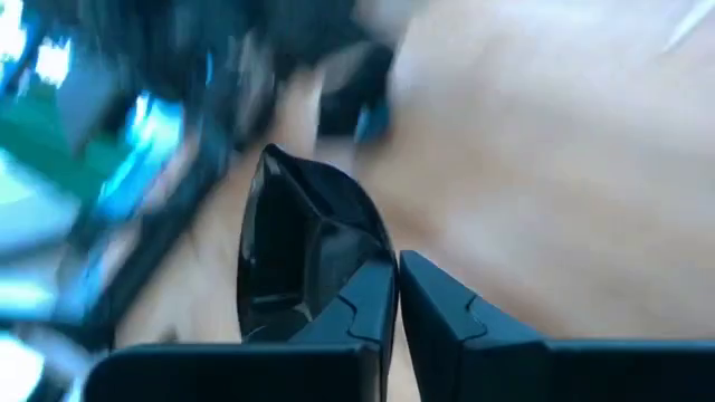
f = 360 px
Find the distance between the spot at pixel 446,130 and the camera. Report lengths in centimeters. 31.8
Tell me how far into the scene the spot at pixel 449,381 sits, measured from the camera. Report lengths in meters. 0.063
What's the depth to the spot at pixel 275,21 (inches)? 8.9
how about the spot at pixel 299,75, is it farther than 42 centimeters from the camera no
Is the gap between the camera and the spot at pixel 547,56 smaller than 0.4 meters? yes
